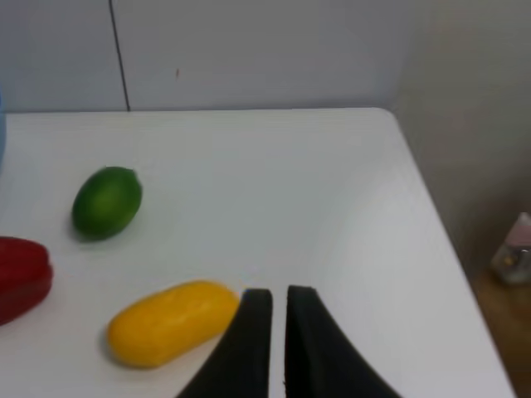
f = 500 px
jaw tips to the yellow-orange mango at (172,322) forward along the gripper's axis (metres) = 0.242
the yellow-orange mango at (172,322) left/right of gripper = left
